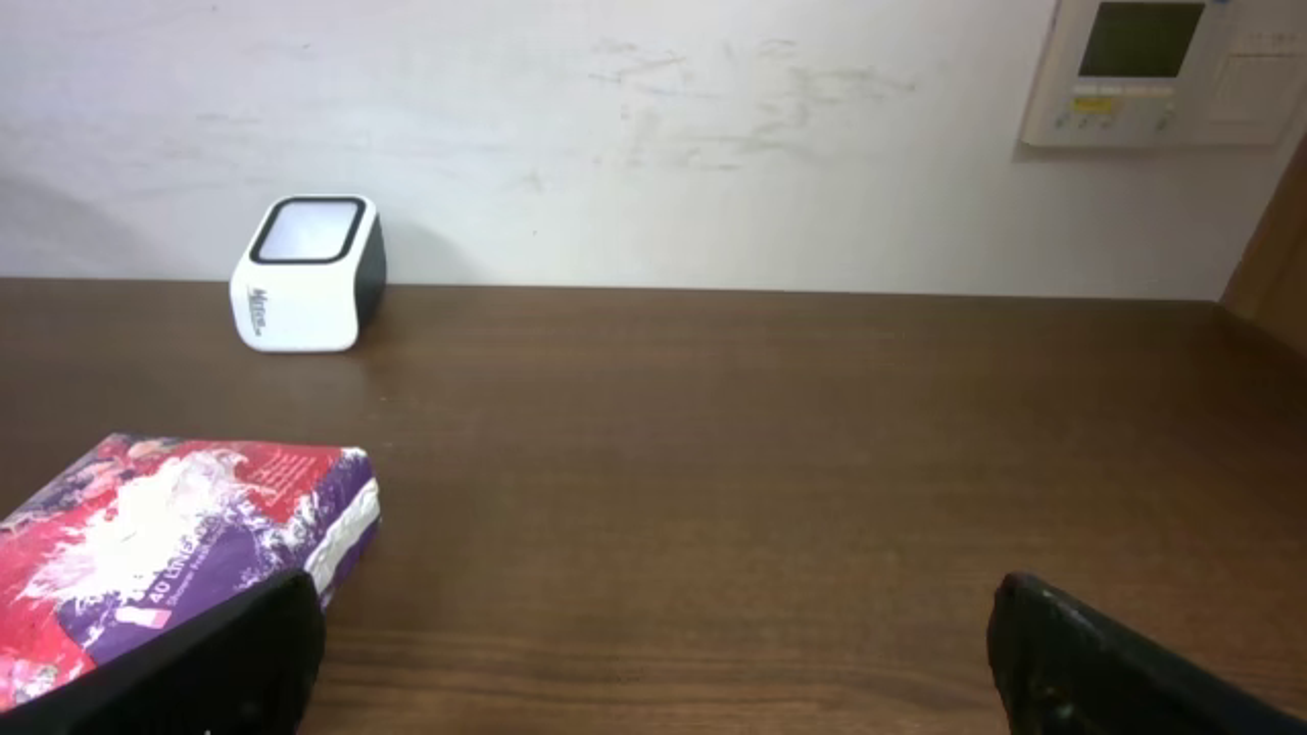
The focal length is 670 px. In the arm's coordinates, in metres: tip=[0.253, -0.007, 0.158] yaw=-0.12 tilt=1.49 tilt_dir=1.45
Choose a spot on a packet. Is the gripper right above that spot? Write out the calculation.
Packet: at (176, 542)
Where the gripper would land: below the picture
Offset right in the picture: about -0.179 m
Offset up in the picture: about 0.118 m
Picture right, in the arm's axes = (cos(yaw), sin(yaw)) = (cos(-0.12), sin(-0.12)) = (0.993, -0.120)
Picture up, in the arm's axes = (-sin(yaw), cos(yaw)) = (0.120, 0.993)
Move = offset right * picture right + offset up * picture up = -0.179 * (0.993, -0.120) + 0.118 * (0.120, 0.993) = (-0.164, 0.139) m
Target = tip + move = (0.253, -0.007) + (-0.164, 0.139) = (0.089, 0.132) m
Distance to move = sqrt((-0.164)^2 + 0.139^2) = 0.215 m
Lined up (within 0.02 m)? 0.215 >= 0.02, so no
